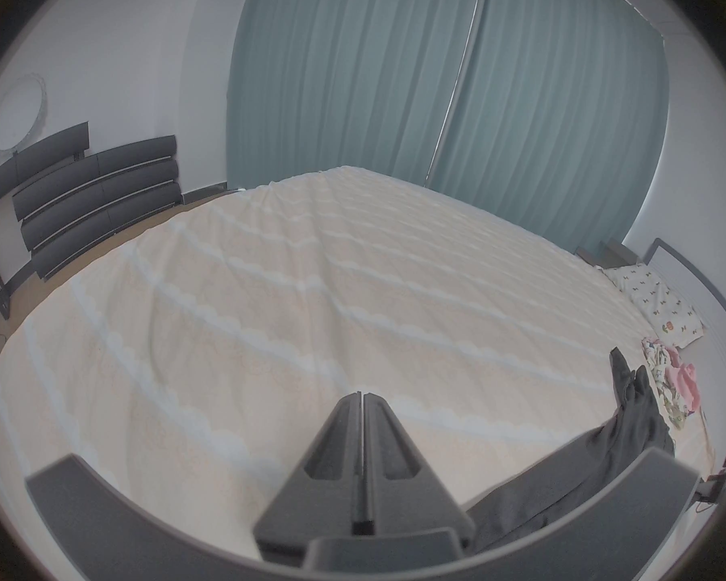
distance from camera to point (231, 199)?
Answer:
Approx. 0.32 metres.
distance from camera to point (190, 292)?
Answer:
Approx. 0.17 metres.
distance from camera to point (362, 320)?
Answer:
Approx. 0.19 metres.
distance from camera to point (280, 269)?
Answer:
Approx. 0.23 metres.
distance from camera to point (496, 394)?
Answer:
Approx. 0.15 metres.
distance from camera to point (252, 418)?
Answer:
Approx. 0.11 metres.
